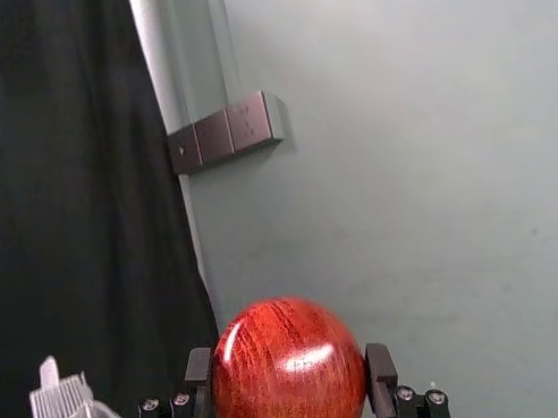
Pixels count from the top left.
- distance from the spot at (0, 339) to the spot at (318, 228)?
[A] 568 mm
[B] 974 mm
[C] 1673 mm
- [A] 568 mm
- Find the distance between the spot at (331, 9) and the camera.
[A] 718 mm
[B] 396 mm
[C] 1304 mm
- [A] 718 mm
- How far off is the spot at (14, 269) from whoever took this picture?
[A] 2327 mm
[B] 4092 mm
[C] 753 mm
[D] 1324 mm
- [C] 753 mm
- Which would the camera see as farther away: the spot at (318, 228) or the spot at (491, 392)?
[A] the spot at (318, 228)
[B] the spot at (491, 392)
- [A] the spot at (318, 228)
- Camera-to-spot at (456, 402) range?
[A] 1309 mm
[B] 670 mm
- [B] 670 mm
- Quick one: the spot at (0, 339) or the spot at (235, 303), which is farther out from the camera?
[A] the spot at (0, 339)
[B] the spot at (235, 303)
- [B] the spot at (235, 303)
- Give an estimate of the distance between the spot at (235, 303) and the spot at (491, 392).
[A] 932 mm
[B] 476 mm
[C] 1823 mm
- [B] 476 mm
